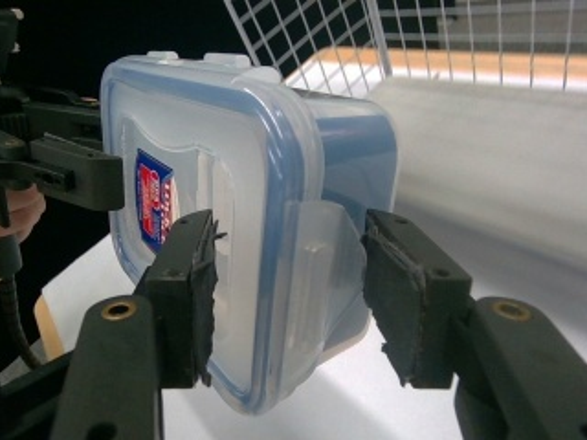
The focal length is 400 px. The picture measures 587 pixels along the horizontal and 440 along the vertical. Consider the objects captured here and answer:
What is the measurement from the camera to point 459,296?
0.237 ft

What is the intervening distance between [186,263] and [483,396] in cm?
5.3

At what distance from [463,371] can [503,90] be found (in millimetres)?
378

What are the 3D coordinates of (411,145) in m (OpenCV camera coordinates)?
(0.108, -0.069, 0.379)

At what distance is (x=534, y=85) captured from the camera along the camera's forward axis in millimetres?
370

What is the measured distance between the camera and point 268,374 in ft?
0.308

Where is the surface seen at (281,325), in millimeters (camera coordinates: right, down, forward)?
(-3, 24, 90)

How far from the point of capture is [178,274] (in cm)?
6.6

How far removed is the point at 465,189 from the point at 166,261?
297 mm

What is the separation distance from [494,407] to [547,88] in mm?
377

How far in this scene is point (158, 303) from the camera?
6.5 centimetres

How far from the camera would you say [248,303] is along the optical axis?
0.092 m

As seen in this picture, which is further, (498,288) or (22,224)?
(498,288)

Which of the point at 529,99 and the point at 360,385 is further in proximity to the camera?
the point at 529,99

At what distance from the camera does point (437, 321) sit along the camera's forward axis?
7.3 cm

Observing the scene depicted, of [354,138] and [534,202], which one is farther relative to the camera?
[534,202]

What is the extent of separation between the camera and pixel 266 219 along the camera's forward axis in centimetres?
8.4

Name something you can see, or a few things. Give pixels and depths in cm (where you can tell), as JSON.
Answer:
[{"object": "box", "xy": [244, 228], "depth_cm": 9.1}, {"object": "basket", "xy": [419, 46]}]
